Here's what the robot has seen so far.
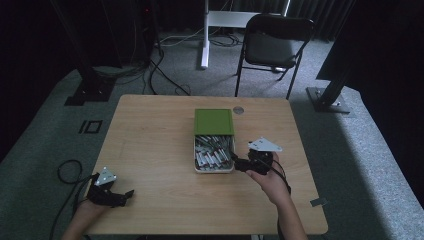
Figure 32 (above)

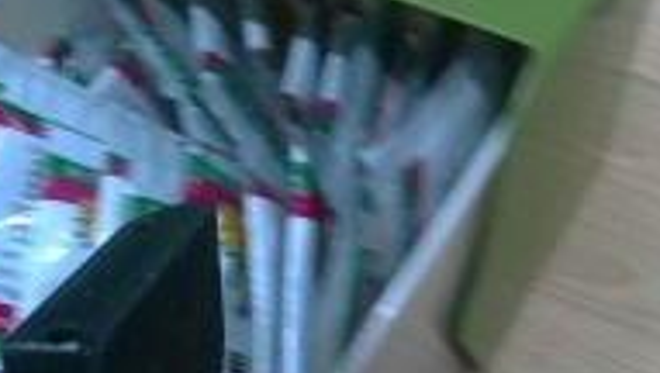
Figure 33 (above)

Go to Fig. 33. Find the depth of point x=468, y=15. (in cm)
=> That's 16 centimeters.
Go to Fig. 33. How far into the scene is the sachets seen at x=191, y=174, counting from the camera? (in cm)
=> Depth: 20 centimeters.
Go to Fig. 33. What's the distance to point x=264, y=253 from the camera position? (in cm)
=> Estimated at 18 centimeters.
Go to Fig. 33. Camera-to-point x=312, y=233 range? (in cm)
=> The camera is 18 centimeters from point x=312, y=233.
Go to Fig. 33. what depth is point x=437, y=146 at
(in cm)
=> 17 centimeters or so.
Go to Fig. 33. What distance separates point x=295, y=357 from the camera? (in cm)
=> That's 16 centimeters.
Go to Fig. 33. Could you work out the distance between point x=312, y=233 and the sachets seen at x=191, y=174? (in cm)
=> It comes to 4 centimeters.
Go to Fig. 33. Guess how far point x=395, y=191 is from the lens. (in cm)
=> 17 centimeters from the camera.
